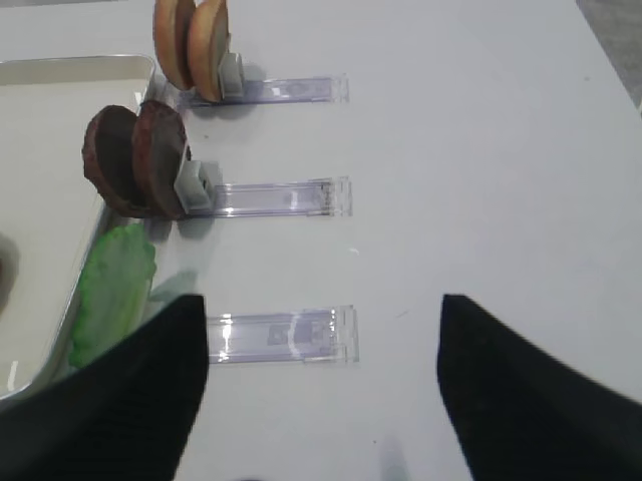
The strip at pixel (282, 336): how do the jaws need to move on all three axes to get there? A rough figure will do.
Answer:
28 mm to the left, 131 mm down, 187 mm forward
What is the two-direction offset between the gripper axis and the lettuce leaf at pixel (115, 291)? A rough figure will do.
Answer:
121 mm to the left, 75 mm down
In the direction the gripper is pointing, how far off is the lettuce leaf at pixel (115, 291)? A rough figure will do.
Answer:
about 152 mm
